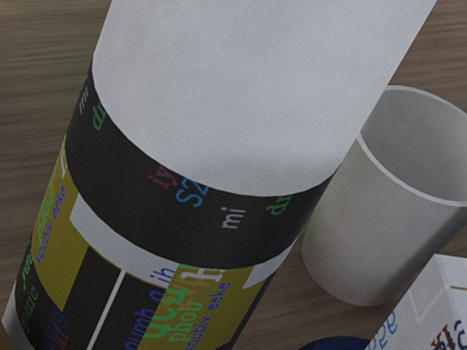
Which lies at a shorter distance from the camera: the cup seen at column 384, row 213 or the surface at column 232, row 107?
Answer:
The surface at column 232, row 107.
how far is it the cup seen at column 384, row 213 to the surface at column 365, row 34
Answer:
About 0.203 m.
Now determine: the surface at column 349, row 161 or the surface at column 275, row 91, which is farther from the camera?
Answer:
The surface at column 349, row 161.
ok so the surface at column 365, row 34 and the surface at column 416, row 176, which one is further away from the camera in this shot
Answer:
The surface at column 416, row 176.
